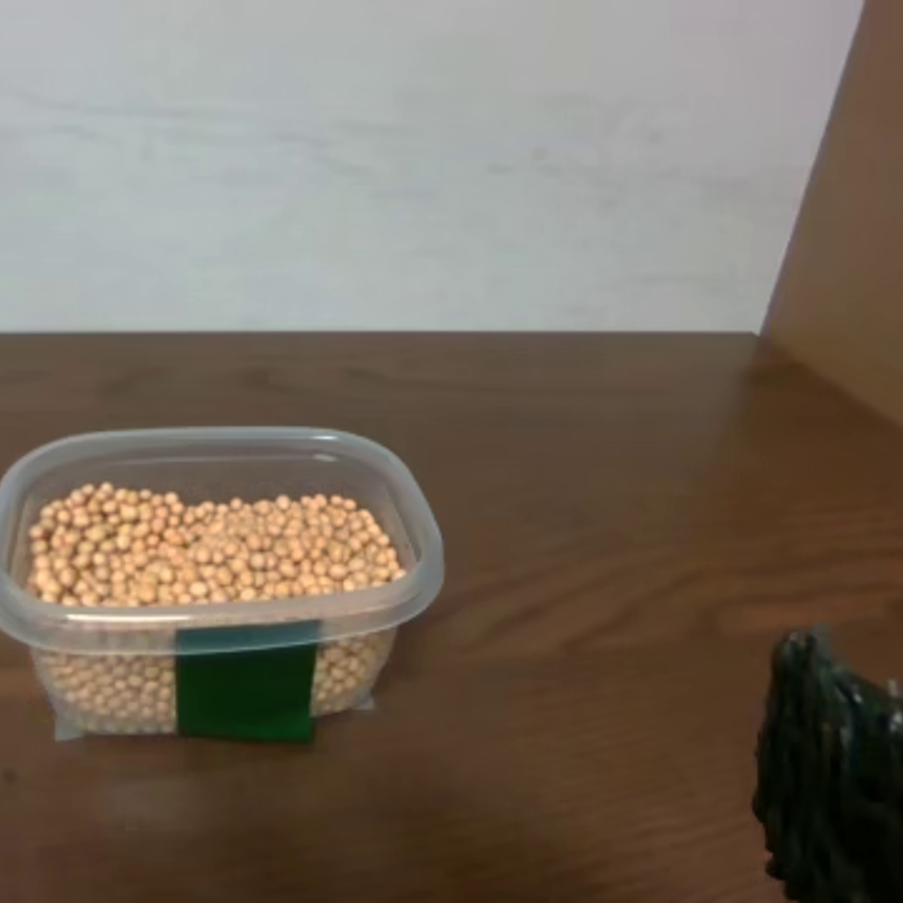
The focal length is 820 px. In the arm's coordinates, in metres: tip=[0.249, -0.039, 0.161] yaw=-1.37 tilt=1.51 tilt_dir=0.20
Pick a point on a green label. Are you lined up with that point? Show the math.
Green label: at (239, 688)
Spot straight below the gripper: below the image
Error right in the image ~ -0.027 m
Error up in the image ~ 0.135 m
Image right, in the arm's axes = (cos(yaw), sin(yaw)) = (cos(-1.37), sin(-1.37)) = (0.199, -0.980)
Image up, in the arm's axes = (-sin(yaw), cos(yaw)) = (0.980, 0.199)
Move = error right * image right + error up * image up = -0.027 * (0.199, -0.980) + 0.135 * (0.980, 0.199) = (0.127, 0.053) m
Goal = tip + move = (0.249, -0.039) + (0.127, 0.053) = (0.376, 0.014) m
Length of the move = sqrt(0.127**2 + 0.053**2) = 0.138 m
Lined up (within 0.02 m)? 0.138 >= 0.02, so no
